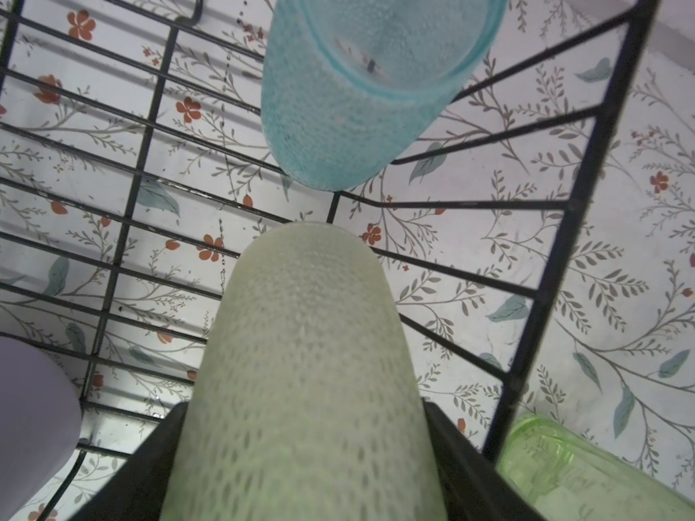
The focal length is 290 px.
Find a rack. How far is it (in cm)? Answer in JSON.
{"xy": [603, 113], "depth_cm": 8.1}
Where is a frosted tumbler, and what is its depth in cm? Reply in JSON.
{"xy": [383, 98], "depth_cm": 7.4}
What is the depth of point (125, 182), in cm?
18.2
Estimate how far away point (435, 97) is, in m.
0.075
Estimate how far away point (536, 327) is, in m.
0.086
